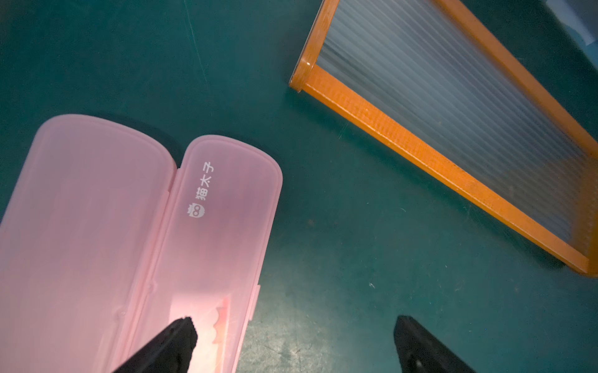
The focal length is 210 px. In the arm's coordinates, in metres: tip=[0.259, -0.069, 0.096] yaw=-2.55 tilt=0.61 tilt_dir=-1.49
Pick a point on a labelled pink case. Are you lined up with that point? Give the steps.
Labelled pink case: at (134, 241)
Going straight down, the gripper lands at: (263, 274)
Offset right in the image ≈ -0.089 m
Offset up in the image ≈ 0.029 m
Image right, in the arm's axes = (cos(yaw), sin(yaw)) = (cos(-2.55), sin(-2.55)) = (-0.830, -0.558)
Image up, in the arm's axes = (-sin(yaw), cos(yaw)) = (0.558, -0.830)
Move = offset right × image right + offset up × image up = -0.089 × (-0.830, -0.558) + 0.029 × (0.558, -0.830) = (0.090, 0.026) m
New position = tip + move = (0.259, -0.069) + (0.090, 0.026) = (0.349, -0.043) m
Length of the move = √(0.090² + 0.026²) = 0.094 m
Lined up (within 0.02 m)? 0.094 ≥ 0.02, so no
